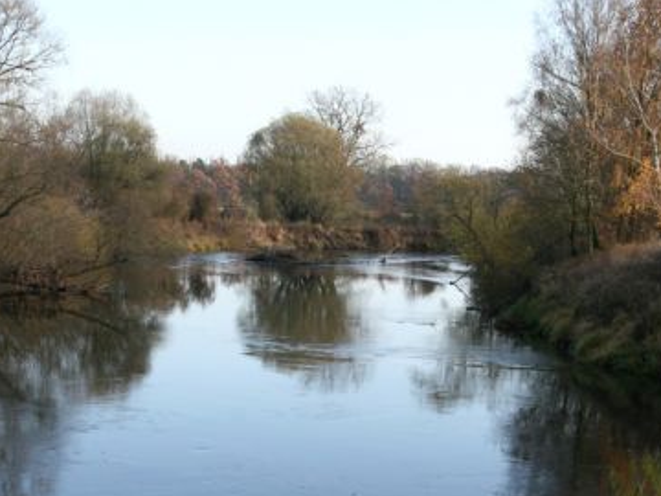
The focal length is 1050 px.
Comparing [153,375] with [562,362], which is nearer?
[153,375]

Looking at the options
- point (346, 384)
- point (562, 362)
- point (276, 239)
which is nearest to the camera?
point (346, 384)

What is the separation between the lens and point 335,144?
6978 centimetres

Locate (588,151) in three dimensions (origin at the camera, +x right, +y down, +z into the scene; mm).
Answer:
(6679, -2489, 27819)

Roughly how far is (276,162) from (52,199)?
38.1 m

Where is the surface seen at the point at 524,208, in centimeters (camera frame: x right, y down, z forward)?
(588, -119, 3245)

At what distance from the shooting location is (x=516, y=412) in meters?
16.4

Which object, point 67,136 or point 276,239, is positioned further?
point 276,239

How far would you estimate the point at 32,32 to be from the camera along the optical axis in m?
32.9

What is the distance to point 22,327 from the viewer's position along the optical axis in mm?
24491

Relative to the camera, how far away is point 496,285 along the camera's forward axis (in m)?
31.4

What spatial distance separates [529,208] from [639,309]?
33.8 ft

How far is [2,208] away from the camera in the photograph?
96.5ft

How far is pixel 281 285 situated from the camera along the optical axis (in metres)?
40.2

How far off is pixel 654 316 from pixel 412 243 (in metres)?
46.3

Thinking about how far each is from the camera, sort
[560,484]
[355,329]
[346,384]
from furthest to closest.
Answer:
[355,329] → [346,384] → [560,484]

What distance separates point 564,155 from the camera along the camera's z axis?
29.6 metres

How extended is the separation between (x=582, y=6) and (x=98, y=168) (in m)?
32.8

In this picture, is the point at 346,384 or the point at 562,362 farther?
the point at 562,362

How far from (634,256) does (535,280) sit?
19.2 ft

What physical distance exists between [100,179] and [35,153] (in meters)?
24.0

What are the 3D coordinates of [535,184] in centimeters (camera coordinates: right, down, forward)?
(609, -188, 3183)

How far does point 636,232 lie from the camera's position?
28.2 meters
